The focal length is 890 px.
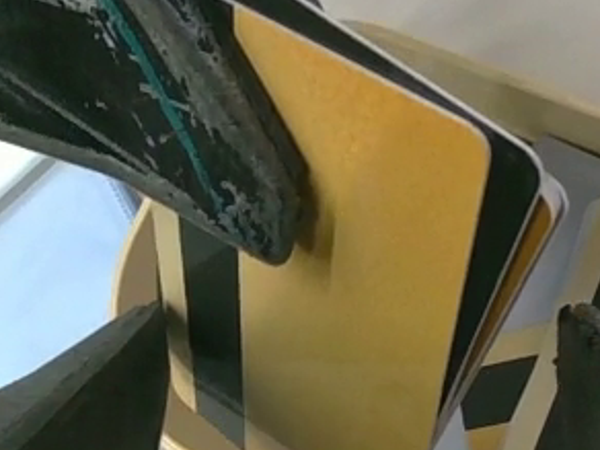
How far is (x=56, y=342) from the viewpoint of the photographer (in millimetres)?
253

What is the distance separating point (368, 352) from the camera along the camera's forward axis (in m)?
0.115

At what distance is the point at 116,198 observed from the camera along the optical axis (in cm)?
25.5

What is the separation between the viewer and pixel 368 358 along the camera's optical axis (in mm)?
116

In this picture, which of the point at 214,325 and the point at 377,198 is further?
the point at 214,325

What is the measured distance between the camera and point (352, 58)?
0.097 metres

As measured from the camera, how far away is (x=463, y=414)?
189mm

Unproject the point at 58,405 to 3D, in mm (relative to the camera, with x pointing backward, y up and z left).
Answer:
(-101, -20, 27)

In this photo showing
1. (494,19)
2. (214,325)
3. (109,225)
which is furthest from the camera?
(109,225)

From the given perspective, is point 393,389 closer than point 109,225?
Yes

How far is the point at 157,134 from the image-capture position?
4.50 inches

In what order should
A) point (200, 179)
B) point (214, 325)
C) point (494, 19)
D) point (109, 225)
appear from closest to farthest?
point (200, 179) → point (214, 325) → point (494, 19) → point (109, 225)

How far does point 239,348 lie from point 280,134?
41 millimetres

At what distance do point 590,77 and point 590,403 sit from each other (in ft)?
0.369

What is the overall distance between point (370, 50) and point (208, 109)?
21 millimetres

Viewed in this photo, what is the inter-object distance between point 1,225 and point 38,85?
0.155 m

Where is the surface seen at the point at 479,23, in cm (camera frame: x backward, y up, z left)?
(-22.8, 5.2, -4.7)

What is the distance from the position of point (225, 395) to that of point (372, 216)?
50mm

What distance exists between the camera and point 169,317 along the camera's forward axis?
0.144 metres

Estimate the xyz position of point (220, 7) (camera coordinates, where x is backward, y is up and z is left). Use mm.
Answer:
(-105, 25, 9)

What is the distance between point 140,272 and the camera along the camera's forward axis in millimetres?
213

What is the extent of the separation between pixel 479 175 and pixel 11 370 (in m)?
0.198
